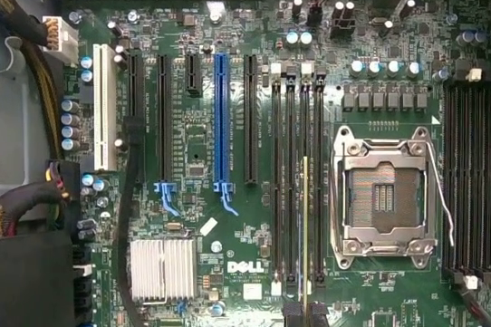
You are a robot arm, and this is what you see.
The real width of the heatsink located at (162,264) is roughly 5 centimetres.
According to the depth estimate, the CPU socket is 26 centimetres from the camera.
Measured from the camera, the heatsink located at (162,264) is 25 centimetres away.
